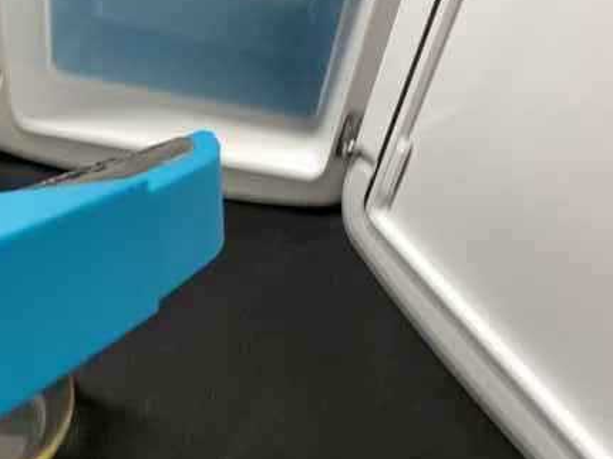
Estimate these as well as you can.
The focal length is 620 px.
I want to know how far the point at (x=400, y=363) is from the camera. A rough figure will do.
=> Approximately 35 centimeters.
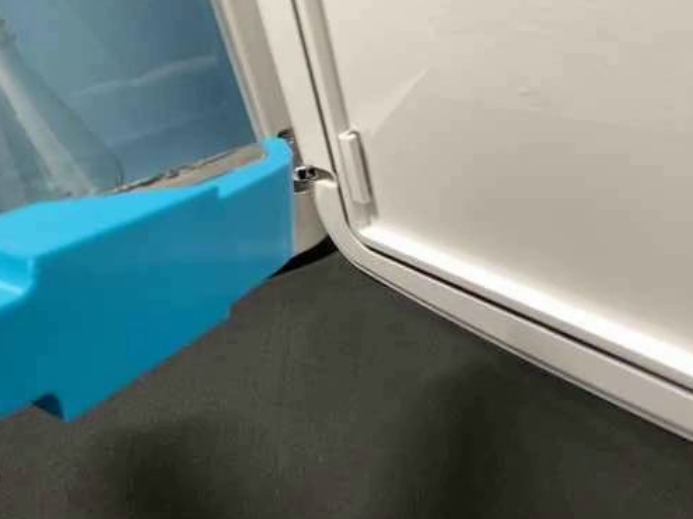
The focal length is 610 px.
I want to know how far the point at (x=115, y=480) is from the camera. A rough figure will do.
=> Approximately 25 centimeters.
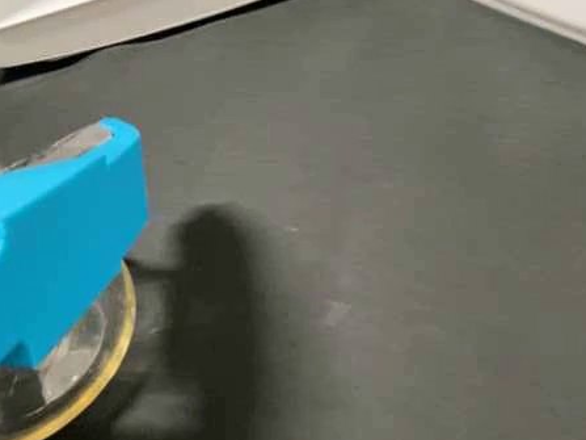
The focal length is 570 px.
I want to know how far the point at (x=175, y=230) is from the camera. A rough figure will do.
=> Approximately 22 centimeters.
